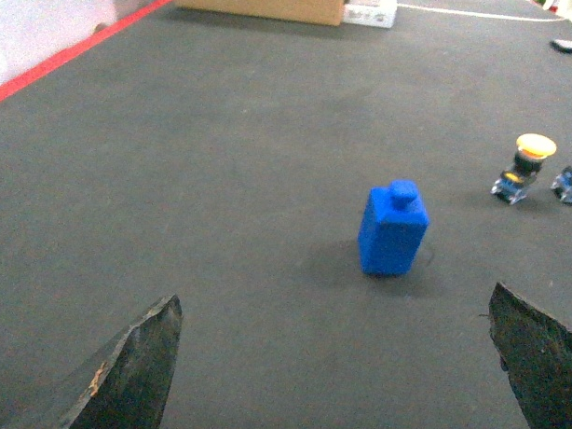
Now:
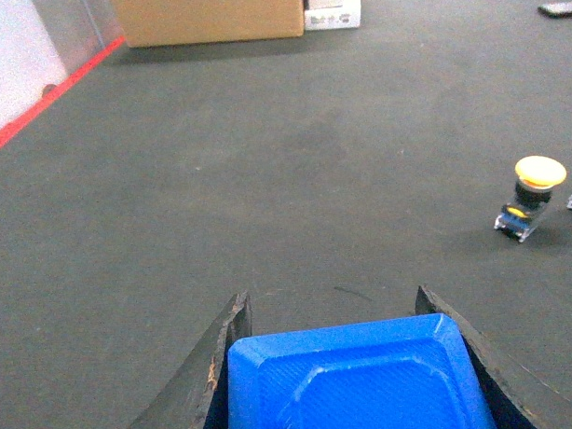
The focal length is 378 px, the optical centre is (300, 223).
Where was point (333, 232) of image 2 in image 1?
[359, 175]
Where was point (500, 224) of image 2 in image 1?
[497, 189]
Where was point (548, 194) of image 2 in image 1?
[539, 164]
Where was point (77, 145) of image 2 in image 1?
[132, 77]
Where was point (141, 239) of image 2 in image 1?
[194, 154]
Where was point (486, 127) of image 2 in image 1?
[494, 123]
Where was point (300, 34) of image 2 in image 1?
[337, 24]
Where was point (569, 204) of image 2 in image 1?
[553, 185]
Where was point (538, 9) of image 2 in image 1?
[550, 43]
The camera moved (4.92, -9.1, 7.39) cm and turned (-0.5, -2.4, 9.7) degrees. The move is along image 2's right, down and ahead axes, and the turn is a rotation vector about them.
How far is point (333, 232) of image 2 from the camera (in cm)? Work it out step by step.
In image 1: (359, 175)
Lens distortion: small
With the camera's turn undone = (359, 175) rotated by (0.5, 2.4, -9.7) degrees = (366, 161)
Parallax in y = 161 - 232 = -71 px
Pixels from centre = 161 - 223 = -62 px
Depth = (focal length * move down - pixels from centre * move ahead) / parallax = (378 * (-9.1) - (-62) * 7.39) / (-71) = (-3439.8 - (-458.18)) / (-71) = -2981.62 / (-71) = 42.0 cm
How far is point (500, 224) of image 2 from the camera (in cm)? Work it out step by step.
In image 1: (497, 189)
Lens distortion: small
With the camera's turn undone = (497, 189) rotated by (0.5, 2.4, -9.7) degrees = (509, 150)
Parallax in y = 150 - 224 = -74 px
Pixels from centre = 150 - 223 = -73 px
Depth = (focal length * move down - pixels from centre * move ahead) / parallax = (378 * (-9.1) - (-73) * 7.39) / (-74) = (-3439.8 - (-539.47)) / (-74) = -2900.33 / (-74) = 39.2 cm
